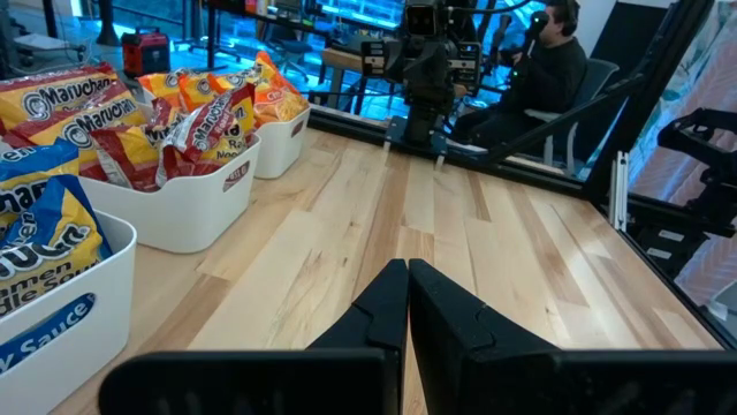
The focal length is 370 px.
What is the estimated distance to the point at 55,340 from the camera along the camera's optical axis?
183mm

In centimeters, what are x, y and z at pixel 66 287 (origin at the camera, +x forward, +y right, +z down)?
(17.3, -14.4, 3.5)

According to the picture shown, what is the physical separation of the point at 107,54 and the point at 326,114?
353.5 cm

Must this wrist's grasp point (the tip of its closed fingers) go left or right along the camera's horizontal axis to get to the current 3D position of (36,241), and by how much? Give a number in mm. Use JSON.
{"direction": "left", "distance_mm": 185}

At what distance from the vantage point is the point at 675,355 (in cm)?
3.5

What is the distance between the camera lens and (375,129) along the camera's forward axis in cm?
82.3

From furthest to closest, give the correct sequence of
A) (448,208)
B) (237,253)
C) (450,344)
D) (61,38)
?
1. (61,38)
2. (448,208)
3. (237,253)
4. (450,344)

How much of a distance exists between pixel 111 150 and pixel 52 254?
0.503ft

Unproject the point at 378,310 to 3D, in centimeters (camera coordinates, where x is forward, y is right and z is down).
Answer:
(7.2, 0.1, 1.9)

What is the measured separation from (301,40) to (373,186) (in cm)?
359.0

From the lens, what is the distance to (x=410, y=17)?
0.557 m

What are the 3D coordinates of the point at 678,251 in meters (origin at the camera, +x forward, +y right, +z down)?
(0.855, 0.712, 0.091)

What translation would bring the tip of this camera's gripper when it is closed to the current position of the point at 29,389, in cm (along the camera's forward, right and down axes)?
(7.0, -17.7, 6.7)

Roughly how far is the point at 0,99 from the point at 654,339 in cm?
65.9

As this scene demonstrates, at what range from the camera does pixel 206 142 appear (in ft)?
1.047

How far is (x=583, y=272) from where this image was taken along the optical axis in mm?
508

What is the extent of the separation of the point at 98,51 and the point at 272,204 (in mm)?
3895

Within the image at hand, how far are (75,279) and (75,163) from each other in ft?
0.257

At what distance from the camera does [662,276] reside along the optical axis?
1.823ft

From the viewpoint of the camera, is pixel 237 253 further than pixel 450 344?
Yes

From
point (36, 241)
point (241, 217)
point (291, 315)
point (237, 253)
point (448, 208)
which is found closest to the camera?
point (36, 241)

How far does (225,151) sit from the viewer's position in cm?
33.3

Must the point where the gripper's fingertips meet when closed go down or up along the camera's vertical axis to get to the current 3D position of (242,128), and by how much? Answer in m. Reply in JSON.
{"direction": "up", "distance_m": 0.102}

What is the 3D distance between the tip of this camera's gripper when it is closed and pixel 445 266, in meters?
0.343

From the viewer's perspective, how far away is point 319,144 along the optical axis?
2.351ft

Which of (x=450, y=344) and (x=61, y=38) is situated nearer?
(x=450, y=344)
